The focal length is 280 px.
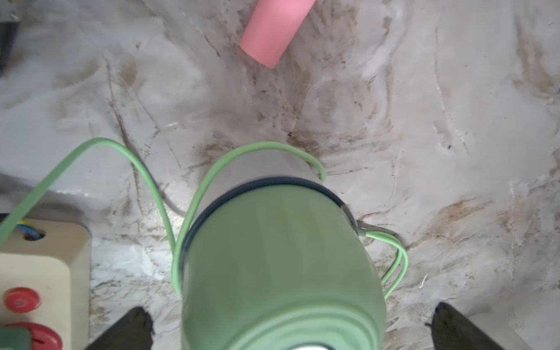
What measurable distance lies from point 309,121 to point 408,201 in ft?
0.37

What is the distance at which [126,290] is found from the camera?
21.3 cm

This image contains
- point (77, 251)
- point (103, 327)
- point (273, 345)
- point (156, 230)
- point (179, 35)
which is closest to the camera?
point (273, 345)

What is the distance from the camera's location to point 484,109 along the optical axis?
20.5 centimetres

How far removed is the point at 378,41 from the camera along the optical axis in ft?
0.55

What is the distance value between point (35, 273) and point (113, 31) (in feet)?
0.43

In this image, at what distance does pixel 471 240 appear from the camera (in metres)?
0.27

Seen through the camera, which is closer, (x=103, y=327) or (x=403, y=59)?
(x=403, y=59)

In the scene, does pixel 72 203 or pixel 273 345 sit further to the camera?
pixel 72 203

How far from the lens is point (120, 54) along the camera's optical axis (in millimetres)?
148

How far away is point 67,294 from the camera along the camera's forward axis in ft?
0.56

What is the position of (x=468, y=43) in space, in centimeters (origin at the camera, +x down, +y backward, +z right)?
(-8.3, -18.0, 12.7)

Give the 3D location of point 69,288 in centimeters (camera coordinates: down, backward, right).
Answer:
(6.1, -17.0, -12.1)

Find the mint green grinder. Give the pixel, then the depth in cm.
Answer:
(282, 280), 9.2 cm

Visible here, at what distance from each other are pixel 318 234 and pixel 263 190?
1.15 inches

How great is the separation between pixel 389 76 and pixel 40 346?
269 millimetres

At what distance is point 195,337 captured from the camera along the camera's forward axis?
95 mm

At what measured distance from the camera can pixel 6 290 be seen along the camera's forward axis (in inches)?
6.38
